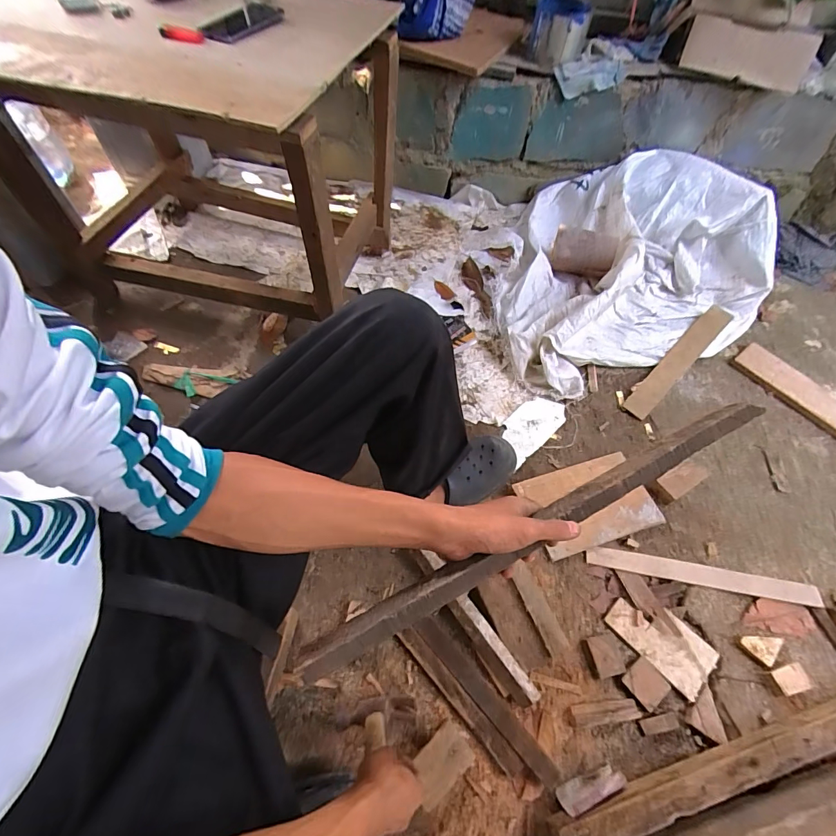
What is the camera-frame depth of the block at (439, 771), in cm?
61.7
